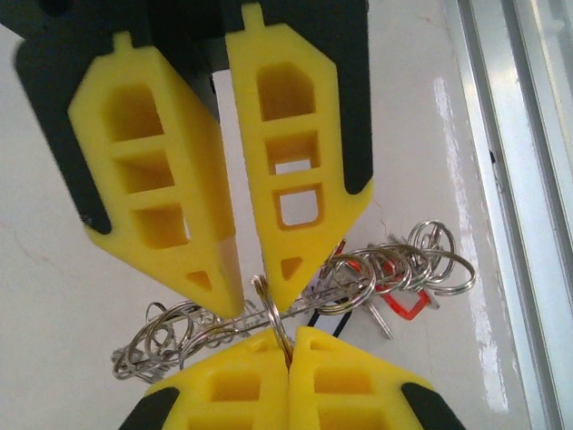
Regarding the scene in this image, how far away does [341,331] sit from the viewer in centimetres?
25.1

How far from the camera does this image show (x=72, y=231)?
0.970 feet

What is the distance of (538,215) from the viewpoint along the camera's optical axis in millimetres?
241

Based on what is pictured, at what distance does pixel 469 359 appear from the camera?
237 mm

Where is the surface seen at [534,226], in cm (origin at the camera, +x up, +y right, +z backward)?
(-0.8, 16.8, -24.0)

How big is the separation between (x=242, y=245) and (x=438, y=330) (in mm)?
151

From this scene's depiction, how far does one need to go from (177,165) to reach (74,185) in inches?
0.83

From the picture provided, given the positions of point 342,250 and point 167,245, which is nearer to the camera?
point 167,245

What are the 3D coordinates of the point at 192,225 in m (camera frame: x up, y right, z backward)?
(-0.002, -0.020, -0.076)

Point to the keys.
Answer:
[422,265]

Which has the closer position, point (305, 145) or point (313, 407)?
point (313, 407)

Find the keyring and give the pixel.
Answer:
[271, 314]

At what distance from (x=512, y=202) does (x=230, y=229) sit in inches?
8.84

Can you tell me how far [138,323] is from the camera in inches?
10.88

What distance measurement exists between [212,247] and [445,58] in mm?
262

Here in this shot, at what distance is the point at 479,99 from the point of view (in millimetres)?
257

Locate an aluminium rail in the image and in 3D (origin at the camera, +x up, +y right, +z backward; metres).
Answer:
(521, 179), at (0.024, 0.163, -0.246)

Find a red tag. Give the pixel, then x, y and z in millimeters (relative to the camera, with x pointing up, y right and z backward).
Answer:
(405,305), at (-62, 82, -246)

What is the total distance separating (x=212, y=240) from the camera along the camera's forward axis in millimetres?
78

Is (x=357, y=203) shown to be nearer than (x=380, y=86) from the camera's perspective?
Yes

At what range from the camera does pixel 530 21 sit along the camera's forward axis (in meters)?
0.258
